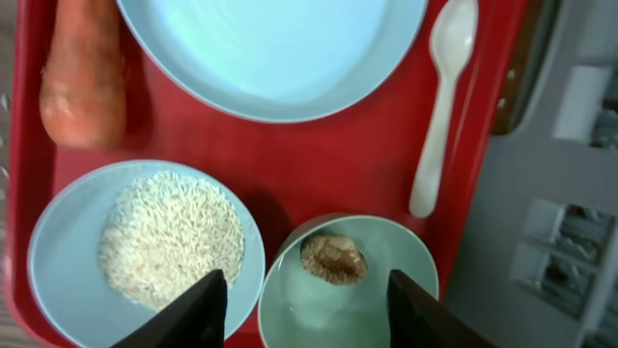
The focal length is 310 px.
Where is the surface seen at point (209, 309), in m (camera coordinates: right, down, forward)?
(-0.025, 0.034, 0.079)

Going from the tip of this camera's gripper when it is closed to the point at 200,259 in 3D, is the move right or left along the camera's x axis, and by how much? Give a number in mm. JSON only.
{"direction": "left", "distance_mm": 70}

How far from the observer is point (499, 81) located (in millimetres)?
224

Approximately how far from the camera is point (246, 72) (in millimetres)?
202

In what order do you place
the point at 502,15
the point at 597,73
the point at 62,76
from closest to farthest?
the point at 62,76
the point at 597,73
the point at 502,15

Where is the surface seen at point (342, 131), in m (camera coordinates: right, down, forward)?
(0.023, -0.030, 0.222)

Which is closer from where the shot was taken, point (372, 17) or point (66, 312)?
point (66, 312)

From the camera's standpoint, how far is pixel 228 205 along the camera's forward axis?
0.674 ft

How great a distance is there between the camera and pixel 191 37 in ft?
0.630

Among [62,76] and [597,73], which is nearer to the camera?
[62,76]

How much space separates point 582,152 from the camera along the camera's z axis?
178 millimetres

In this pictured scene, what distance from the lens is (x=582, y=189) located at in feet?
0.575

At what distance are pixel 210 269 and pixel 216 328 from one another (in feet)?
0.420

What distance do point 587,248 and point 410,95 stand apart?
13.8 centimetres

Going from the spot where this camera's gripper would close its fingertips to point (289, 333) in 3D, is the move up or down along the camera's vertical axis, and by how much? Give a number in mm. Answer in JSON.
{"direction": "down", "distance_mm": 80}

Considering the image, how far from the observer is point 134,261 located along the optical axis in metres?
0.200

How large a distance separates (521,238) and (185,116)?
235 millimetres

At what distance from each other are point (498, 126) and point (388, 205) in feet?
0.336

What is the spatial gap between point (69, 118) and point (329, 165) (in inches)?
6.04

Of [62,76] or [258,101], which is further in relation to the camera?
[258,101]

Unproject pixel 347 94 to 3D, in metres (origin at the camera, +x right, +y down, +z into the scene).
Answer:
(0.024, -0.052, 0.203)

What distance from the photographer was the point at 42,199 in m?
0.194

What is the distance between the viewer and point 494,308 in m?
0.218

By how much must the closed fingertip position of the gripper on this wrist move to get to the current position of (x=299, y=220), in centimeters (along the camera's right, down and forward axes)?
(-0.6, 0.0, 13.3)

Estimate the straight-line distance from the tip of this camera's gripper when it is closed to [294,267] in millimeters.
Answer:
138

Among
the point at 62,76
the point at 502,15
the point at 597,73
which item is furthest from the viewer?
the point at 502,15
